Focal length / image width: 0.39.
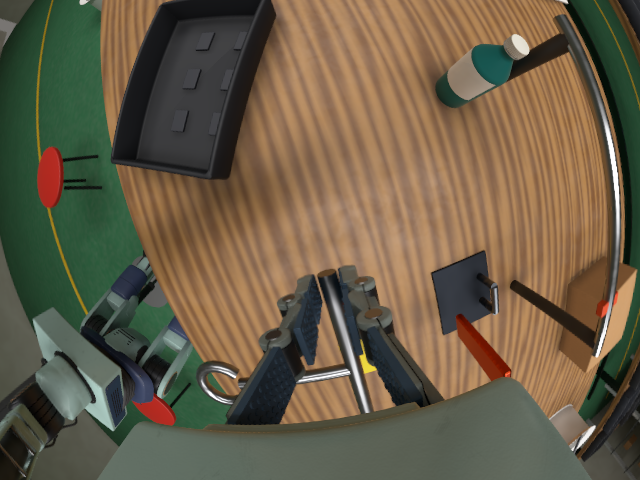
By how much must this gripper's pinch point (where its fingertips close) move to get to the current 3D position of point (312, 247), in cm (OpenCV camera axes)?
(-2.0, -2.5, 28.9)

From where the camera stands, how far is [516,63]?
0.215m

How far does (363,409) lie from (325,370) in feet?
0.201

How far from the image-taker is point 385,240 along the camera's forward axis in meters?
0.447

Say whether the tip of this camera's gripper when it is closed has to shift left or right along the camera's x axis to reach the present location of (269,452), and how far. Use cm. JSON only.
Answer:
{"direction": "left", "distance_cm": 1.6}

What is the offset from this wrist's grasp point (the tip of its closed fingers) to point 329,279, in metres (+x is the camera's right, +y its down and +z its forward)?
(0.000, -0.012, 0.002)

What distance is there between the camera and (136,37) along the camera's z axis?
0.357 m

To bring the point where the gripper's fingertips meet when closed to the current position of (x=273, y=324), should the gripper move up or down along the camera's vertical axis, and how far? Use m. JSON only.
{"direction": "down", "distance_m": 0.137}

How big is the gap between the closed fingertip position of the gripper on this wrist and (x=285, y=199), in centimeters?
30.1

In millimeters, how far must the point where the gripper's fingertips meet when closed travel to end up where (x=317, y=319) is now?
18

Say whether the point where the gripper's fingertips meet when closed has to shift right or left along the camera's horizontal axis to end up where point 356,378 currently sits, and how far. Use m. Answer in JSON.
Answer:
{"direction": "right", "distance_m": 0.024}

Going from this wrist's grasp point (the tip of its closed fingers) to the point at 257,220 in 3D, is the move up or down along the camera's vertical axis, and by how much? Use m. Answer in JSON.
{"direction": "up", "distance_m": 0.074}

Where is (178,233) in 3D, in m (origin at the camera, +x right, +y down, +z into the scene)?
(-0.290, -0.013, 0.460)

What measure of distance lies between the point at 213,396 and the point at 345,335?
6.08 inches

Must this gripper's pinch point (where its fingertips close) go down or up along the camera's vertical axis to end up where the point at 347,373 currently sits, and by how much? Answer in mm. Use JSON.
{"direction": "down", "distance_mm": 72}

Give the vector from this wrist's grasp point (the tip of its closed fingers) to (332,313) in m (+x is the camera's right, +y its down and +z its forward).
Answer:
(0.002, 0.014, 0.008)

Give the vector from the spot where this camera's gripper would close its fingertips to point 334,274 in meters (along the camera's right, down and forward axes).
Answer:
(0.003, -0.015, 0.003)

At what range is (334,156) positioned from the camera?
1.371ft

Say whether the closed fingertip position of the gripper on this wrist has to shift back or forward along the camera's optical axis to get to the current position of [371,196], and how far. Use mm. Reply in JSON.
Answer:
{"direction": "forward", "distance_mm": 265}
